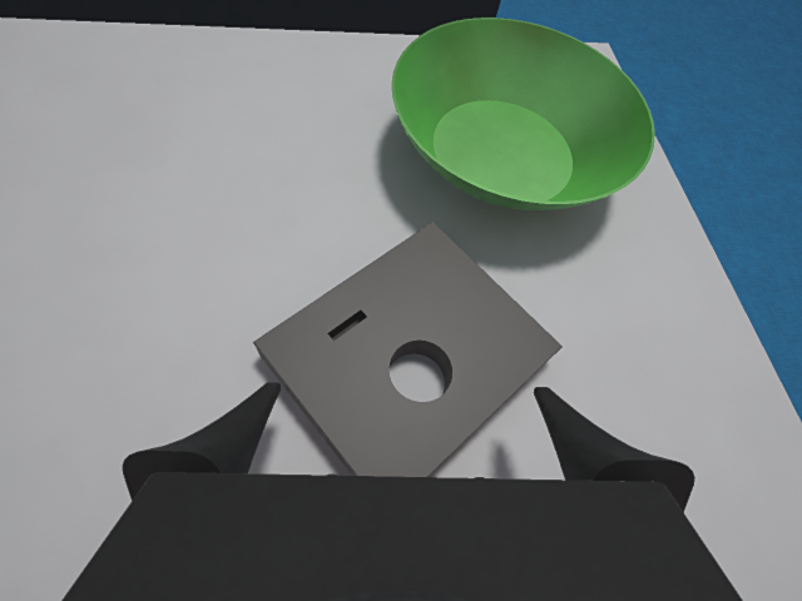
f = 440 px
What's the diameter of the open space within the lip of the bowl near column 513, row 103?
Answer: approximately 137 mm
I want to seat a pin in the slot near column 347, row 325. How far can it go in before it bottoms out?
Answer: approximately 9 mm
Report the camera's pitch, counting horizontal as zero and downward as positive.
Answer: approximately 62 degrees
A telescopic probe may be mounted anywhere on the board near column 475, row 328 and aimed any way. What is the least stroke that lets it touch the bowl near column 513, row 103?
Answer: approximately 21 mm
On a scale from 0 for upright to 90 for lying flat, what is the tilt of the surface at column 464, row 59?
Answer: approximately 38 degrees
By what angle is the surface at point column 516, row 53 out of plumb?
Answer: approximately 36 degrees
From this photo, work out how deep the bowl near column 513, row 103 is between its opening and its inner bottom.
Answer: approximately 35 mm
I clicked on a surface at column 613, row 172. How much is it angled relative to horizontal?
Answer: approximately 53 degrees
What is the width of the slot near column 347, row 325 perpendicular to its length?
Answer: approximately 5 mm
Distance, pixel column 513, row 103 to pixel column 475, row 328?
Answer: approximately 167 mm
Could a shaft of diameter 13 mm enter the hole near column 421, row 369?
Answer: yes
